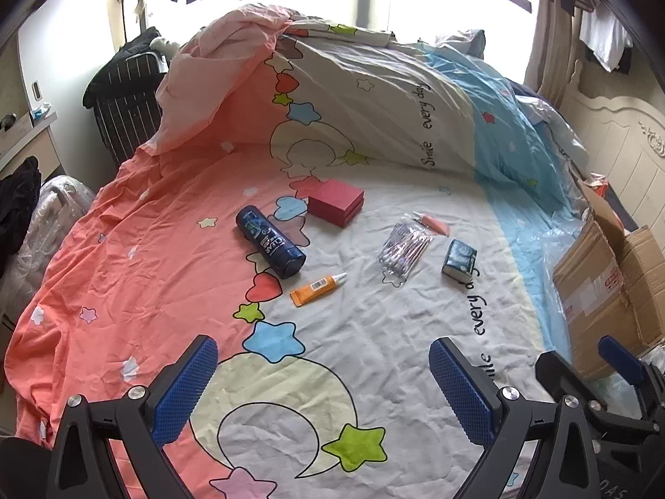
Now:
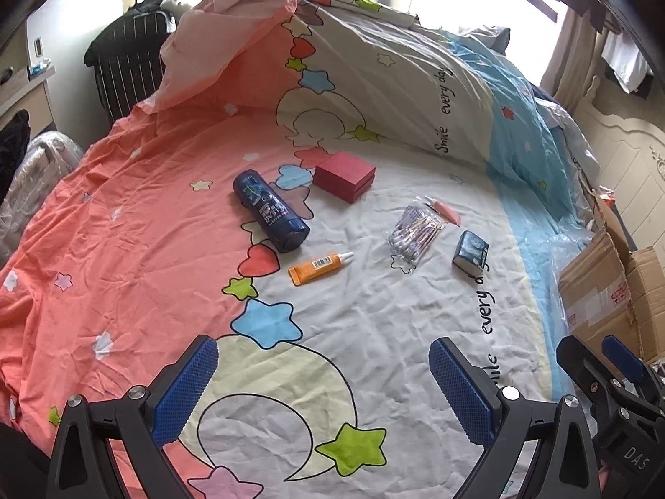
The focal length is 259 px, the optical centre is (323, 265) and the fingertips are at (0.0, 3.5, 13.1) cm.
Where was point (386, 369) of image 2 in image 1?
[381, 375]
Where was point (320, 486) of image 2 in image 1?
[328, 481]
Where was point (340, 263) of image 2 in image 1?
[335, 283]
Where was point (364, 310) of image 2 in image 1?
[359, 323]
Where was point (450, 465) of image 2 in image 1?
[450, 460]
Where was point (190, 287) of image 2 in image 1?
[204, 315]
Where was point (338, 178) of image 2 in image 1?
[329, 206]
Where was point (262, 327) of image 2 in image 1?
[270, 344]
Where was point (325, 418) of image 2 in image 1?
[328, 420]
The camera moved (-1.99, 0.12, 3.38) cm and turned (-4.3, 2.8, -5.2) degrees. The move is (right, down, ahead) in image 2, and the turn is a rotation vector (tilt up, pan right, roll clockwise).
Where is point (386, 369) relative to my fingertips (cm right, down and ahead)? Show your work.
In image 1: (381, 375)
Lens distortion: small
With the camera's turn undone = (381, 375) rotated by (4.3, -2.8, 5.2) degrees = (357, 356)
Shift in x = 357 - 386 = -29 px
Pixels from centre = 357 - 323 = 34 px
Depth = (focal length * move right - pixels from centre * move ahead) / shift = (259 * (-1.99) - 34 * 3.38) / (-29) = (-515.41 - 114.92) / (-29) = -630.33 / (-29) = 21.7 cm
Right of the camera ≈ 5.7 cm
Down from the camera ≈ 9.5 cm
Offset = (right, down, depth) - fingertips = (5.7, 9.5, 21.7) - (0.0, 3.5, 13.1) = (5.7, 6.0, 8.6) cm
Would closing now pinch that exact spot? no
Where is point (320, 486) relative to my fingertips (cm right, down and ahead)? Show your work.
In image 1: (328, 481)
Lens distortion: large, but it has little effect on this depth
With the camera's turn undone = (328, 481) rotated by (4.3, -2.8, 5.2) degrees = (298, 449)
Shift in y = 449 - 486 = -37 px
Pixels from centre = 449 - 265 = 184 px
Depth = (focal length * move down - pixels from centre * move ahead) / shift = (259 * 0.12 - 184 * 3.38) / (-37) = (31.08 - 621.92) / (-37) = -590.84 / (-37) = 16.0 cm
Right of the camera ≈ -0.3 cm
Down from the camera ≈ 18.8 cm
Offset = (right, down, depth) - fingertips = (-0.3, 18.8, 16.0) - (0.0, 3.5, 13.1) = (-0.3, 15.3, 2.9) cm
Would closing now pinch that exact spot? no
